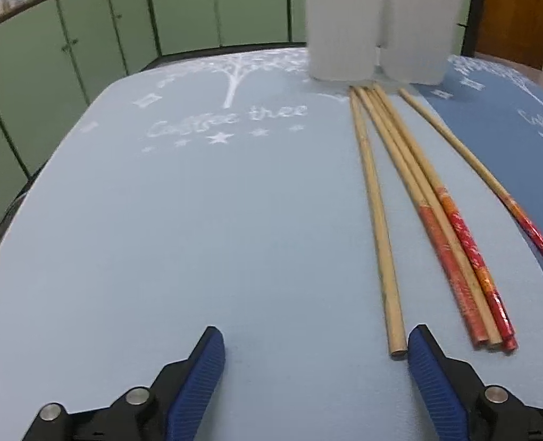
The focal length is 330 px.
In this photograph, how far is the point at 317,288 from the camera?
13.9 centimetres

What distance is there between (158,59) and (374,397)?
2478 mm

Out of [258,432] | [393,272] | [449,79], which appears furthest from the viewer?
[449,79]

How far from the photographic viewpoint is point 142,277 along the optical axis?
15.3cm

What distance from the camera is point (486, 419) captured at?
5.6 centimetres

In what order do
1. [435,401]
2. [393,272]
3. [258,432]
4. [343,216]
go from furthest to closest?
[343,216]
[393,272]
[258,432]
[435,401]

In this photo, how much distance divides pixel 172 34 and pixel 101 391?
2.359 metres

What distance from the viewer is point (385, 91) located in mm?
270

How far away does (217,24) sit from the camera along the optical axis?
73.05 inches

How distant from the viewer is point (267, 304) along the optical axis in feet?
0.446

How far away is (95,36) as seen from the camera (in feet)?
4.425

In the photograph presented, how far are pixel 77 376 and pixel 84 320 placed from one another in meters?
0.029

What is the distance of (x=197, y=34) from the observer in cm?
192.3

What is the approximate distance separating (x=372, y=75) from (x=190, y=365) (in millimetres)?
300

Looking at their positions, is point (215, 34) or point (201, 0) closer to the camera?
point (201, 0)

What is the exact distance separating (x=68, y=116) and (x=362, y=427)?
1.679 m

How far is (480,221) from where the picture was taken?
0.154 meters

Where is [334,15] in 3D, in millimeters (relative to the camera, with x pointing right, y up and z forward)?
(48, 180, 240)

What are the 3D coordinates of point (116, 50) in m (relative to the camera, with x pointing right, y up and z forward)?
(-0.928, 0.985, 1.555)

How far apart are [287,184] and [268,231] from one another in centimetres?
3.6

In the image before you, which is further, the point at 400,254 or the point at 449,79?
the point at 449,79

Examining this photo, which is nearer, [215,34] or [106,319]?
[106,319]

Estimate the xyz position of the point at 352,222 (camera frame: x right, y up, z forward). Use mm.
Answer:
(41, -1, 163)
